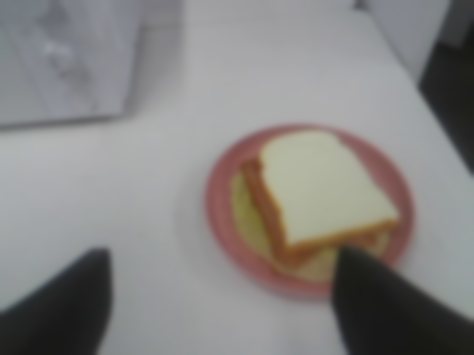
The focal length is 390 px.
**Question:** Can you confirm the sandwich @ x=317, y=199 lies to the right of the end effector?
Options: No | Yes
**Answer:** Yes

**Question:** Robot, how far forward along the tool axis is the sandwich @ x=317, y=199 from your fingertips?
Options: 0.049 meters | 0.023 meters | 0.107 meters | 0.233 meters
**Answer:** 0.233 meters

